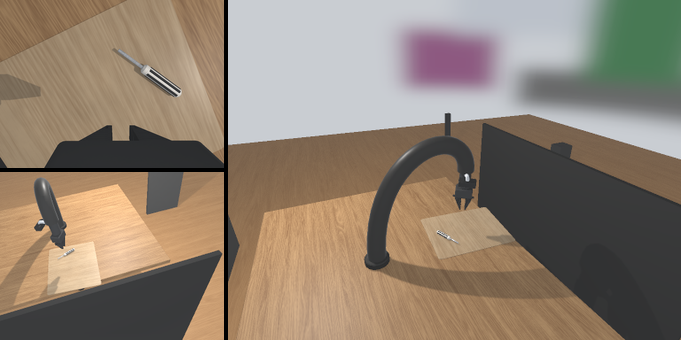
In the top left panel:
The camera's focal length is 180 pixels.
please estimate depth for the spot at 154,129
about 0.286 m
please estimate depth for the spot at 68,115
about 0.274 m
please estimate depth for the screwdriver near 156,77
about 0.257 m
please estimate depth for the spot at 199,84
about 0.278 m
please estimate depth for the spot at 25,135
about 0.275 m
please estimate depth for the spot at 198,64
about 0.275 m
